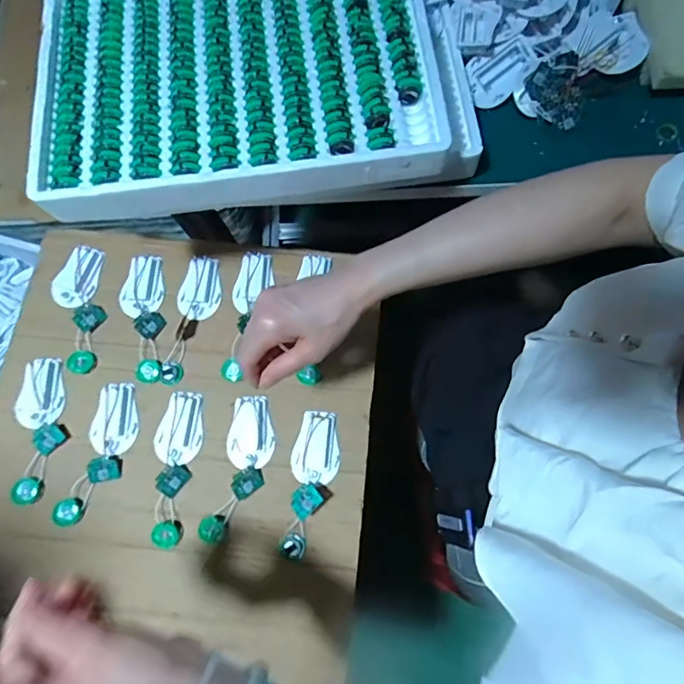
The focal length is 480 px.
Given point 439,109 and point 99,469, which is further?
point 99,469

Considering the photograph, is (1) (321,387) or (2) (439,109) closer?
(2) (439,109)

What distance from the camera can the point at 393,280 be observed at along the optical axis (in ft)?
1.315

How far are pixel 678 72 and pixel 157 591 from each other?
74.2 cm

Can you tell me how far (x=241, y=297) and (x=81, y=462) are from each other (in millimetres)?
259

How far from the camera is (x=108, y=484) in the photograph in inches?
22.46

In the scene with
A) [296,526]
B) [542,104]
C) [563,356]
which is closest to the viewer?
[563,356]

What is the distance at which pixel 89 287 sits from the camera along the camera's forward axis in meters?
0.618

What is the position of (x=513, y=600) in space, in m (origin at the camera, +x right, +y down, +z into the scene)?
(0.080, 0.119, 0.228)

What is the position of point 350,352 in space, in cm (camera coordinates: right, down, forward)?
(1.2, 1.1, 58.0)

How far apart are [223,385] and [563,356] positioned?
40.7 centimetres

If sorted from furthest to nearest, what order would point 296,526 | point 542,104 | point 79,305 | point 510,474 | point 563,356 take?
1. point 79,305
2. point 296,526
3. point 542,104
4. point 563,356
5. point 510,474

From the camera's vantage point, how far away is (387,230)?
1111mm

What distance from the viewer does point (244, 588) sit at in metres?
0.539

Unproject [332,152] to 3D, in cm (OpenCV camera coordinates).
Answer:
(-0.8, -16.8, 41.6)

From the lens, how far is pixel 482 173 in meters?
0.472

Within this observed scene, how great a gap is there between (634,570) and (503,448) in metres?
0.095

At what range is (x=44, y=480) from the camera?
577mm

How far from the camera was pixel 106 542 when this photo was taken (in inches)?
22.05

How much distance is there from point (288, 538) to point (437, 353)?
270 millimetres

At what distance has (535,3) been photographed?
0.440 metres

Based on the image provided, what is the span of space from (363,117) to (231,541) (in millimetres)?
456

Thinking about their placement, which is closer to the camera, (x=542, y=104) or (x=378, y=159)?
(x=378, y=159)
